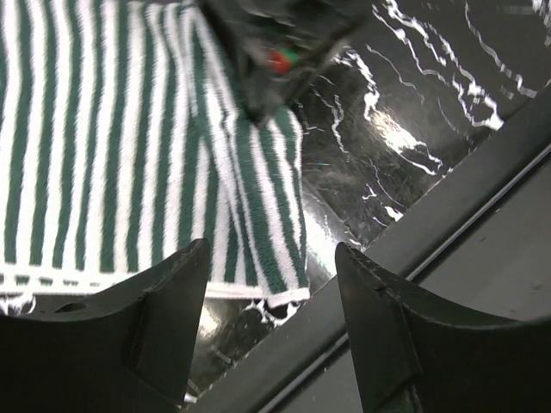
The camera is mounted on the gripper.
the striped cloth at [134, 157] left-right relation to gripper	left
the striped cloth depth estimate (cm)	21.8
